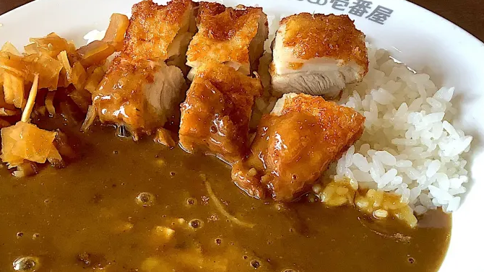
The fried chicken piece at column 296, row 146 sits thirty-three centimetres from the camera.
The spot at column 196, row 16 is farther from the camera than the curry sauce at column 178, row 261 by six centimetres.
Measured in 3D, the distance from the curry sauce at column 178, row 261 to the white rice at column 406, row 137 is eleven centimetres.
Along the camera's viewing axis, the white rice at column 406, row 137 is thirty-five centimetres out.
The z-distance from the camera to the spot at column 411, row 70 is thirty-seven centimetres.
